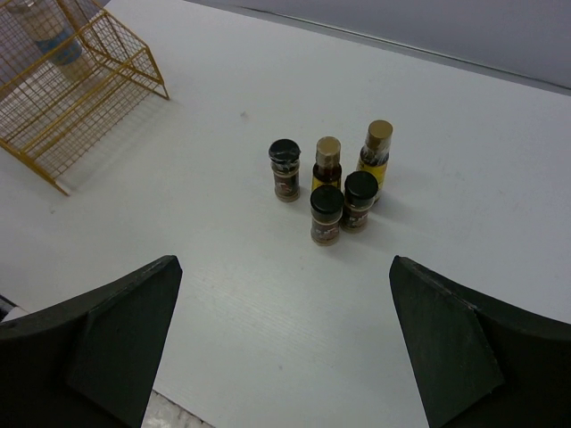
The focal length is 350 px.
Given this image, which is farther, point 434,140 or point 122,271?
point 434,140

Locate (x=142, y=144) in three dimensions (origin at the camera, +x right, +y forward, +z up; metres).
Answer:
(-0.247, 0.619, 0.122)

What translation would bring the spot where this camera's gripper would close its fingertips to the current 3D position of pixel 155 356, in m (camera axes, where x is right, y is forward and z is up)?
(-0.045, -0.026, -0.030)

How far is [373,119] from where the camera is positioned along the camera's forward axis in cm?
60.7

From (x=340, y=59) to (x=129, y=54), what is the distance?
0.437m

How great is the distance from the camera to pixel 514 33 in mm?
613

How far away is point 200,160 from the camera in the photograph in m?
0.592

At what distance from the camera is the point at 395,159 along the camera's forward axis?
1.853 feet

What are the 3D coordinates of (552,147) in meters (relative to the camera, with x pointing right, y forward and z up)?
(0.432, 0.555, 0.104)

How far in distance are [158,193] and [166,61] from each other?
320 millimetres

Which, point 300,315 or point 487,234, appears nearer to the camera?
point 300,315

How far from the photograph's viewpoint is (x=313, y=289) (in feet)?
1.559

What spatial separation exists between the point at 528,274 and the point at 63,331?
1.785ft

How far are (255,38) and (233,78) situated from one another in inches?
4.93

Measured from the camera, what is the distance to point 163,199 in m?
0.560

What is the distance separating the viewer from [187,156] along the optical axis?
598mm

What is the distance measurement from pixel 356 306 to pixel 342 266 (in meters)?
0.057

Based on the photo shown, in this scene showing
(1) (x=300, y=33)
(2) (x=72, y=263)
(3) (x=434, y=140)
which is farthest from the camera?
(1) (x=300, y=33)

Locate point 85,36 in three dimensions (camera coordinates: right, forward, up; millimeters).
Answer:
(-406, 715, 364)

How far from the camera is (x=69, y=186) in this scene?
58.7 cm

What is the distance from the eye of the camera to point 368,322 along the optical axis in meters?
0.450

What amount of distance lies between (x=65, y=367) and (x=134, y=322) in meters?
0.032

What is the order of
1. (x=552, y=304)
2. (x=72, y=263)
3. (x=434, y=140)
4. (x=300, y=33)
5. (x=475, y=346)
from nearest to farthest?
(x=475, y=346)
(x=552, y=304)
(x=72, y=263)
(x=434, y=140)
(x=300, y=33)

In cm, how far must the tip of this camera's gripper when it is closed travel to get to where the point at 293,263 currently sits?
35.0

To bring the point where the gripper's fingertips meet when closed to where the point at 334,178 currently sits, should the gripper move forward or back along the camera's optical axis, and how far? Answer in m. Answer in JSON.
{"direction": "forward", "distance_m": 0.286}

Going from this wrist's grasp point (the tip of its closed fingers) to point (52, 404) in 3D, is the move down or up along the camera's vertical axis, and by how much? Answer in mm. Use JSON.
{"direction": "down", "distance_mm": 18}
